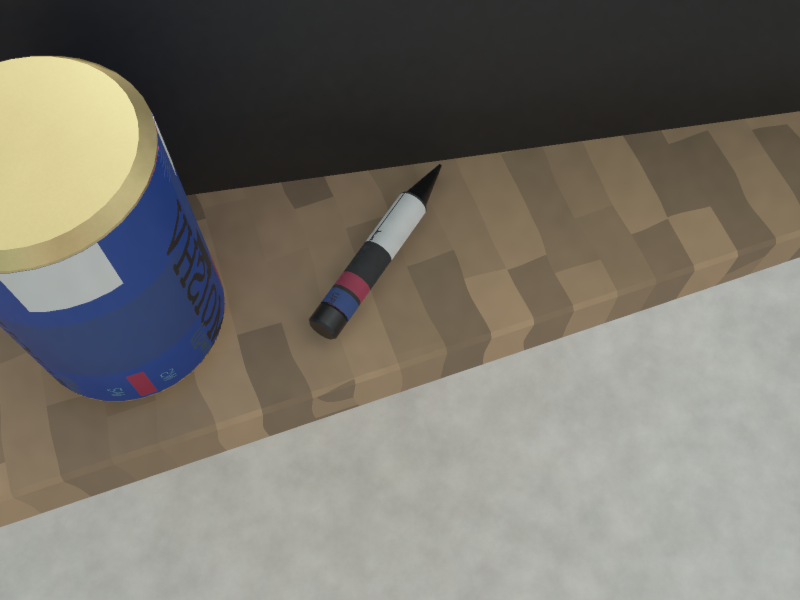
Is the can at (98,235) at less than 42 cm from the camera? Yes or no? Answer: Yes
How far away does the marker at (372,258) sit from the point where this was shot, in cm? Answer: 32.1 cm
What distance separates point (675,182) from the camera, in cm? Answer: 35.3 cm
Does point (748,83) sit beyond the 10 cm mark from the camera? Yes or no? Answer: Yes
